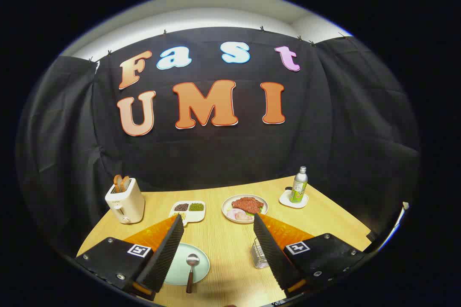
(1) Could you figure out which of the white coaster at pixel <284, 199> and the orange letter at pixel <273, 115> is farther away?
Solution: orange letter
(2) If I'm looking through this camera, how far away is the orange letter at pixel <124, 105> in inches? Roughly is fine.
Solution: 27
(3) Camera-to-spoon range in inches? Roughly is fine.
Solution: 12
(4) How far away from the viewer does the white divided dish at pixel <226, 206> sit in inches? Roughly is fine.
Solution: 23
